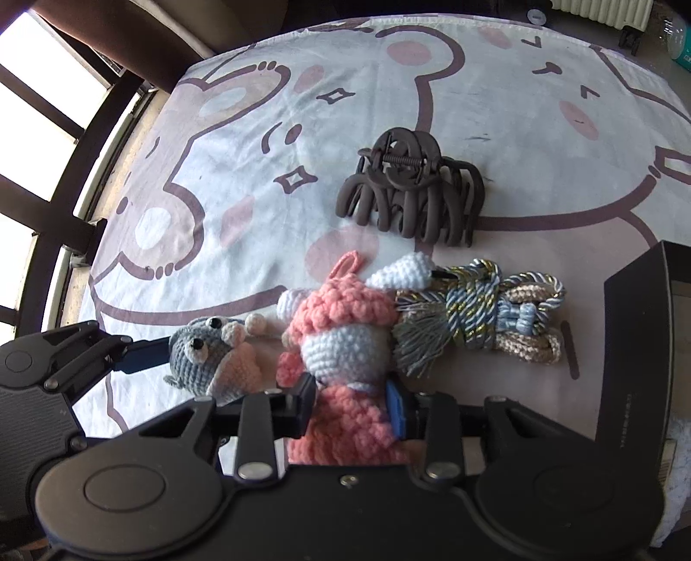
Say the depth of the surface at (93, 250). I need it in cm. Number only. 38.7
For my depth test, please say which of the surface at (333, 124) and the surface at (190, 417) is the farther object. surface at (333, 124)
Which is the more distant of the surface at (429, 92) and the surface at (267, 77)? surface at (267, 77)
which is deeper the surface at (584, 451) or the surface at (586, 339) surface at (586, 339)
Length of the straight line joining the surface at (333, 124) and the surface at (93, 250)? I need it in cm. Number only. 42.8
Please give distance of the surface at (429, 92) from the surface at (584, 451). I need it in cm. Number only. 27.7
